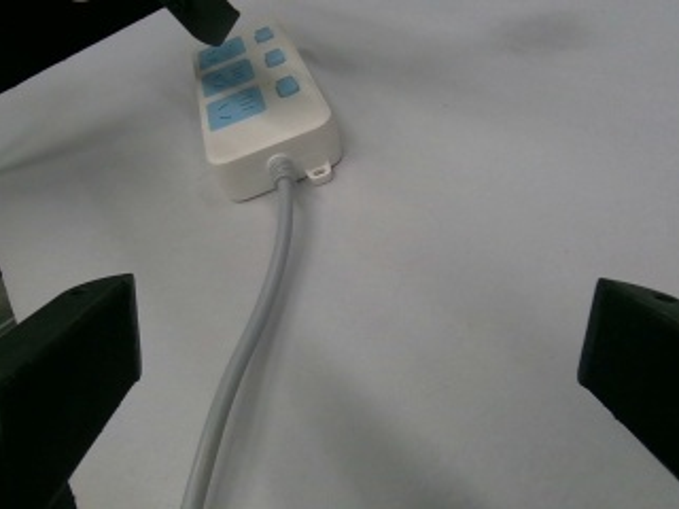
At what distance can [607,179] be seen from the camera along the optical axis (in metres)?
0.205

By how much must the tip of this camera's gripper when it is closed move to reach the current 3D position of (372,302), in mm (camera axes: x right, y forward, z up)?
(12, 80, -13)

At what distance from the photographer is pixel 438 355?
0.563 ft

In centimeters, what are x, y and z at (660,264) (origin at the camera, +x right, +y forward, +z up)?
(11.7, 17.4, -0.3)

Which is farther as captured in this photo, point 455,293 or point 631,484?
point 455,293

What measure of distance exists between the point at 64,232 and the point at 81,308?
23.9 cm

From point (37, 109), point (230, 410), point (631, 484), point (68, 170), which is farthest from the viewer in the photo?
point (37, 109)

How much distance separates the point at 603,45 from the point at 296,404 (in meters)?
0.256

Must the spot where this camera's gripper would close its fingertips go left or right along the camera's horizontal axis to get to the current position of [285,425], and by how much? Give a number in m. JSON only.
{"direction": "left", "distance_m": 0.022}

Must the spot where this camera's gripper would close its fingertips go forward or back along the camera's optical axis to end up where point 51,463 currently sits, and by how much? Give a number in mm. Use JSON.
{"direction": "back", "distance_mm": 48}

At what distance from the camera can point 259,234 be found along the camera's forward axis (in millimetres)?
235

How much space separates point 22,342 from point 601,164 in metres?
0.224

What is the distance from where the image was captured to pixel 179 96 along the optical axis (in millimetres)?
356

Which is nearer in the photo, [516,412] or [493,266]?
[516,412]

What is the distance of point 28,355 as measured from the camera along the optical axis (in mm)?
62

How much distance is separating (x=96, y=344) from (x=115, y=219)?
0.221 metres

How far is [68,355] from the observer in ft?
0.228

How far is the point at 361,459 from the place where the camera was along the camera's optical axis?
0.154 meters

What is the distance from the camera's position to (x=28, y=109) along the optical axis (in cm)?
41.8

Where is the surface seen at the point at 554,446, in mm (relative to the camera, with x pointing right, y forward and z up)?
(65, 144, -59)

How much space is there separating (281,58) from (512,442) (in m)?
0.248

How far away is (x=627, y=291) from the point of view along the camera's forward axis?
0.271 ft

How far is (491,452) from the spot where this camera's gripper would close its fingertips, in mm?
80

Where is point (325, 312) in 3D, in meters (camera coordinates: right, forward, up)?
(-0.006, 0.195, -0.025)

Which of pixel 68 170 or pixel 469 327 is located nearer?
pixel 469 327

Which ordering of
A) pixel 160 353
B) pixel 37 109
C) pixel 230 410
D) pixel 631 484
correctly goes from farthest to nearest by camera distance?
pixel 37 109
pixel 160 353
pixel 230 410
pixel 631 484

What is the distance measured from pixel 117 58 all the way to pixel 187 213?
0.283 m
